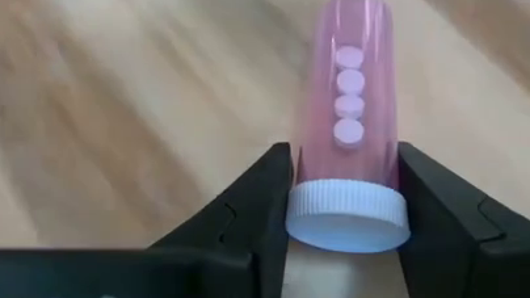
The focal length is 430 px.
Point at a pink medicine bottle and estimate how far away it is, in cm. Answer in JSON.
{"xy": [348, 213], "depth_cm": 8.2}
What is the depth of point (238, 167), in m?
0.113
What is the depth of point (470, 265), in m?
0.064
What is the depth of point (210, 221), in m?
0.066
